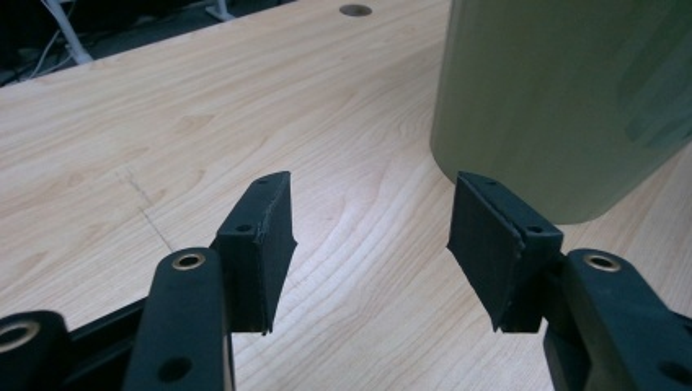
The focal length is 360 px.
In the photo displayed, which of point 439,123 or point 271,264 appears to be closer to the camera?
point 271,264

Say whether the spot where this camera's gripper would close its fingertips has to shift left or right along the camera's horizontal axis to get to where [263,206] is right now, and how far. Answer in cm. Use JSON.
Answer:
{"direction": "left", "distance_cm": 3.0}

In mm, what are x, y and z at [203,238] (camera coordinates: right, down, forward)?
(-99, 30, 244)

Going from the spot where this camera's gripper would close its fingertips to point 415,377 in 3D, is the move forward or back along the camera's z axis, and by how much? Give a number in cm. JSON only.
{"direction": "forward", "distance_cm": 7.7}

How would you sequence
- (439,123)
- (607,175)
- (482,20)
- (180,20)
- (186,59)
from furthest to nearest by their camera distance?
(180,20), (186,59), (439,123), (607,175), (482,20)

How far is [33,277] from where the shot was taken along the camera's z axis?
220 mm

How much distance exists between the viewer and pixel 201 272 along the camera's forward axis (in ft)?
0.220

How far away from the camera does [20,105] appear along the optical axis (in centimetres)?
33.7

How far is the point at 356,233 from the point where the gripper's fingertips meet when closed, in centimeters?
13.9

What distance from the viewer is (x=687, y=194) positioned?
0.953 ft

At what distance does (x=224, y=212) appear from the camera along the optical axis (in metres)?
0.259

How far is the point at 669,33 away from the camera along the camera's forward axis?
0.508 feet

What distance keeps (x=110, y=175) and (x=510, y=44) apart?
0.979 feet

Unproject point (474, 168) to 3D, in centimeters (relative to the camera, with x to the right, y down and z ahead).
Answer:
(9.4, -2.0, 26.1)

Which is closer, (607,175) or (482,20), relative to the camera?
(482,20)

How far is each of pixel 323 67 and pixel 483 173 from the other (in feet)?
0.771

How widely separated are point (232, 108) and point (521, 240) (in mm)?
323

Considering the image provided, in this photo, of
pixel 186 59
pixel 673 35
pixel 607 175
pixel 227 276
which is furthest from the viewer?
pixel 186 59

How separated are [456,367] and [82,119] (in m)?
0.372

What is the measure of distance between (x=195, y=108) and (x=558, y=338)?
35.1 centimetres

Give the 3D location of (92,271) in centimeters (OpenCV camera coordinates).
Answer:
(-16.2, 4.8, 22.4)

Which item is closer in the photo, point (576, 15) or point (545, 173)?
point (576, 15)

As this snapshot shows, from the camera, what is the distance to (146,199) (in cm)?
26.5

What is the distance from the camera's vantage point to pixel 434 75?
1.329 feet

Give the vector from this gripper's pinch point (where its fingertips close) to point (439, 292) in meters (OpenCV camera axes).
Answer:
(0.050, 0.054, 0.110)

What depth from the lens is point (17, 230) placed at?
0.242 m

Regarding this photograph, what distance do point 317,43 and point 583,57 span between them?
337mm
